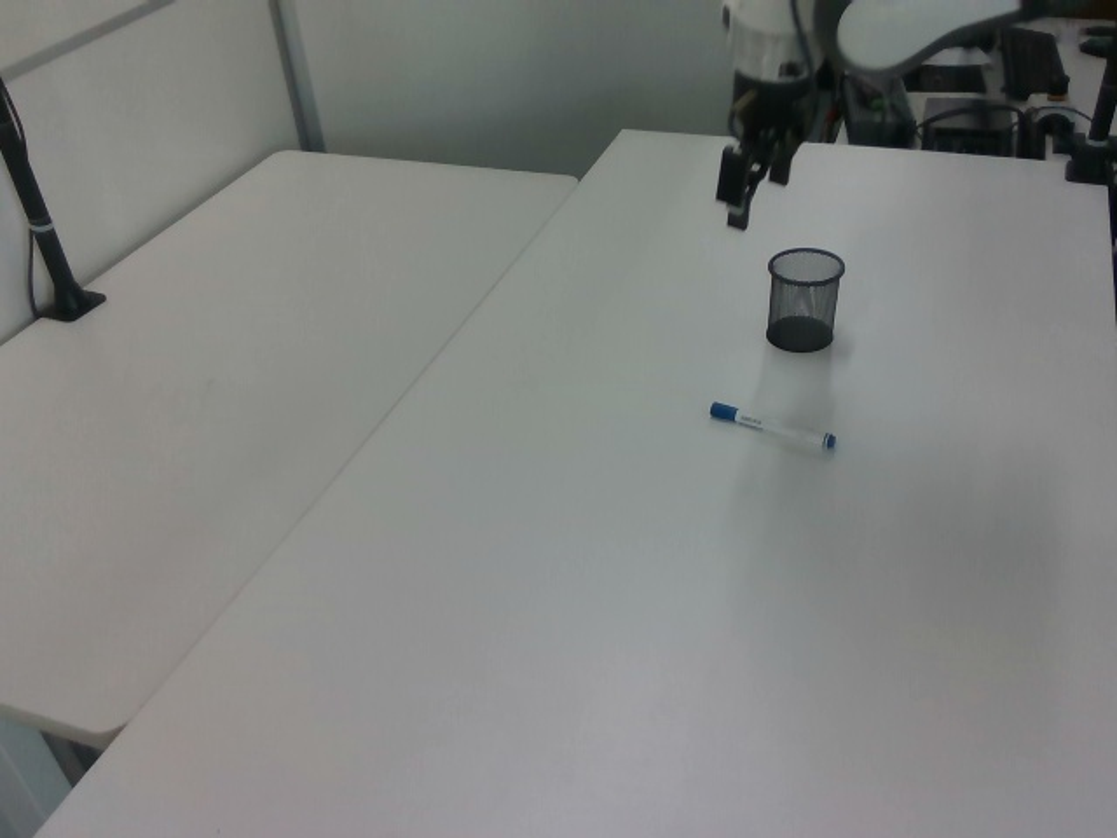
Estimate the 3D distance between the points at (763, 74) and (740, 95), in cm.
4.4
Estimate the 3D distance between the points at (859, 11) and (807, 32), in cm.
12.3
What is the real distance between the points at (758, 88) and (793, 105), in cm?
3.7
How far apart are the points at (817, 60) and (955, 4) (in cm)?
17.7
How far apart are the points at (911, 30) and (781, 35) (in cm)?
14.7
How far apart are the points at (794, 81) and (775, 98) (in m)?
0.024
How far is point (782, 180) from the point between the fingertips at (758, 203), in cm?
4.4
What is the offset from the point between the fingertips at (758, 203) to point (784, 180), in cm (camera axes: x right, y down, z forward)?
3.1, -2.8, 1.6
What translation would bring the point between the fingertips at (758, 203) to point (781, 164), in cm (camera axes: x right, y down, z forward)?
2.5, -4.2, 0.6
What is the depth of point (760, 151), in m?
1.036
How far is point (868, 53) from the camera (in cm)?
83.9
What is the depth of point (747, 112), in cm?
101.6
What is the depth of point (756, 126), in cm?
102.0
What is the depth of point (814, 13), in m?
0.931
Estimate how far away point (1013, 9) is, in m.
0.805
